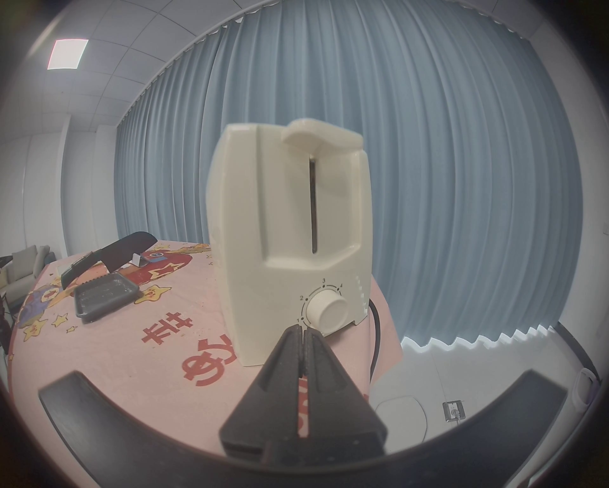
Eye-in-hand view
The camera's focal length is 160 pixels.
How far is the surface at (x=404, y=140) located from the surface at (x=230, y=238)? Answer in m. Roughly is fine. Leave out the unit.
0.93
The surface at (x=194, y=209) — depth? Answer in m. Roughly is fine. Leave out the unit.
1.14
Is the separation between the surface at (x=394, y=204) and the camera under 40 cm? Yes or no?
No.
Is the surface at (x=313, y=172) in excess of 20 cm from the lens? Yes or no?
No.
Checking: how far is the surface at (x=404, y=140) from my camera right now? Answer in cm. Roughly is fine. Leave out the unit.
65
